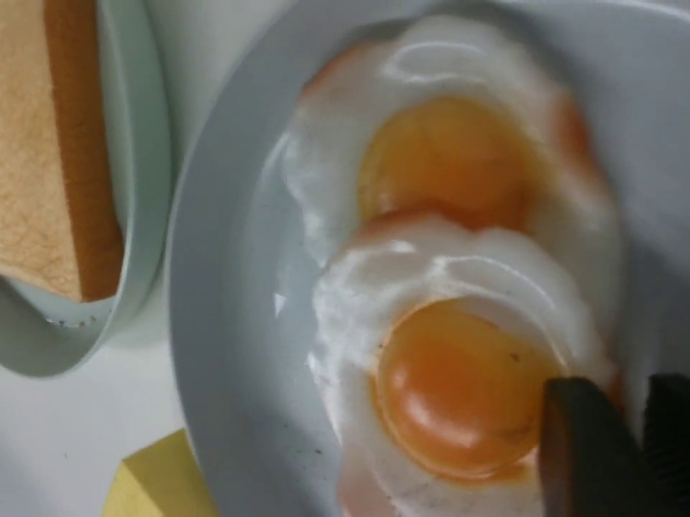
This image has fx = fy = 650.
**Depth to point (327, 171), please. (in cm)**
It's roughly 14.8 centimeters from the lens.

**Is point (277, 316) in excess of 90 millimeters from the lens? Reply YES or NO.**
YES

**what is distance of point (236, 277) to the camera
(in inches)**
It's 7.3 inches away.

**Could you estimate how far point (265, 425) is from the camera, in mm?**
Roughly 194 millimeters.

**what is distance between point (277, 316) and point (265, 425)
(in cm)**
That's roughly 3.6 centimeters.

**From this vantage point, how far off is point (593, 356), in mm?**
It's roughly 115 millimeters from the lens.

